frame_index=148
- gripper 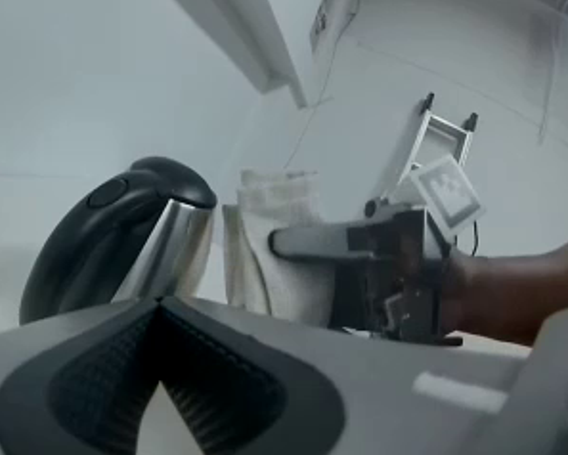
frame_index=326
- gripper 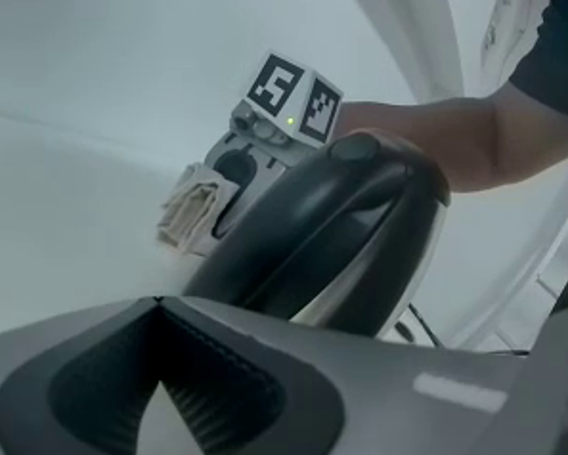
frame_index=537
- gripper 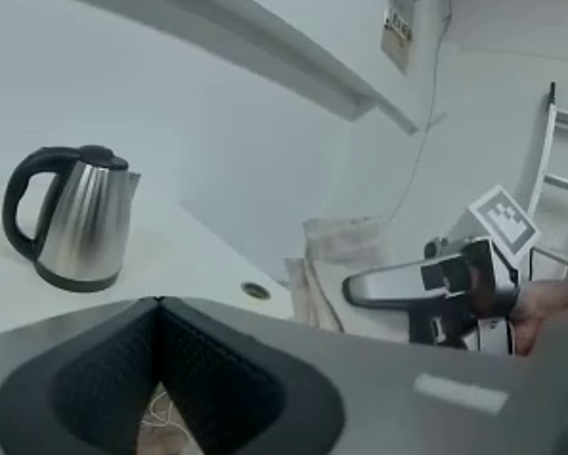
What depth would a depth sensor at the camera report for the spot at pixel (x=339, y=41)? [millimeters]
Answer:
about 1003 mm
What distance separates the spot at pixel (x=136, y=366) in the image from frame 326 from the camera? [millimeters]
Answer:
about 90 mm
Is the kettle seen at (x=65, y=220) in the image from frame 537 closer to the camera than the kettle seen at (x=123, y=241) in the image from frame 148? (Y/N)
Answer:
N
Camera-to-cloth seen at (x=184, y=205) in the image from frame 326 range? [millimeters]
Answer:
about 251 mm
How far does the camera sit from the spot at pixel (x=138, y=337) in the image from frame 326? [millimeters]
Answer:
about 90 mm
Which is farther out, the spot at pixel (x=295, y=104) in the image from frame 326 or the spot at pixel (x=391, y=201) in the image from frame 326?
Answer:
the spot at pixel (x=295, y=104) in the image from frame 326
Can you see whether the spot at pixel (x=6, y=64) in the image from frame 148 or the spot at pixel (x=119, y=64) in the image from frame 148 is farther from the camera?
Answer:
the spot at pixel (x=119, y=64) in the image from frame 148
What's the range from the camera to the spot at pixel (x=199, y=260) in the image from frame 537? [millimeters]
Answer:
about 652 mm
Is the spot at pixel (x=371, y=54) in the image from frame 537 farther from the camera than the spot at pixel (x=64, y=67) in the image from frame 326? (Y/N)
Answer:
Y
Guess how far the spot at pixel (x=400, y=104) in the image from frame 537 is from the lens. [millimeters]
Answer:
about 1563 mm
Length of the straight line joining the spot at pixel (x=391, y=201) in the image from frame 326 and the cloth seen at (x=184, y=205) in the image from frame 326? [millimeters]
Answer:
about 168 mm
